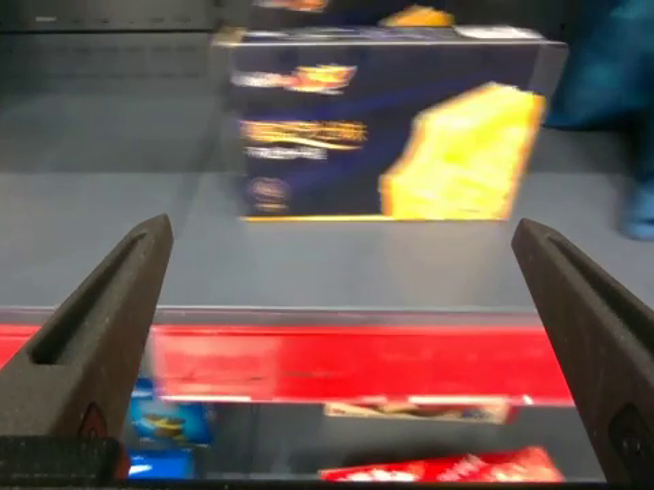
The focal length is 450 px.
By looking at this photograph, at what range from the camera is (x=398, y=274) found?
0.26 meters

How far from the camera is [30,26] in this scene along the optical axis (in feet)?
1.33

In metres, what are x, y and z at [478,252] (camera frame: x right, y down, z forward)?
(0.092, 0.004, 0.273)

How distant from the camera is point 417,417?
63.4cm

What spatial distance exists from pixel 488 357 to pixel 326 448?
0.44 metres

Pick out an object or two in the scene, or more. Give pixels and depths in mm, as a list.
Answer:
- dark blue box (384,129): 258 mm

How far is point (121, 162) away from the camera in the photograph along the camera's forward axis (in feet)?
1.13

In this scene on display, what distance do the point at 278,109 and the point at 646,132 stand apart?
0.32m

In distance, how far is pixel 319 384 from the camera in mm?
236

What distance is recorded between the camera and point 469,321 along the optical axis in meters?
0.23

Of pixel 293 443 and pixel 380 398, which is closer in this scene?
pixel 380 398

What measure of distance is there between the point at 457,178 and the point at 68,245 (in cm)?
24.3

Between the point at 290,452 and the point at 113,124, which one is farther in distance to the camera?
the point at 290,452

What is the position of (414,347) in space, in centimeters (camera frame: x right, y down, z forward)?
(4.5, 5.3, 23.0)

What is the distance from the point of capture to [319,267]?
0.26 metres

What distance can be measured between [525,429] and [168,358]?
0.57 meters

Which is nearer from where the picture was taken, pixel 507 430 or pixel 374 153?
pixel 374 153

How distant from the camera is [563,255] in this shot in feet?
0.36
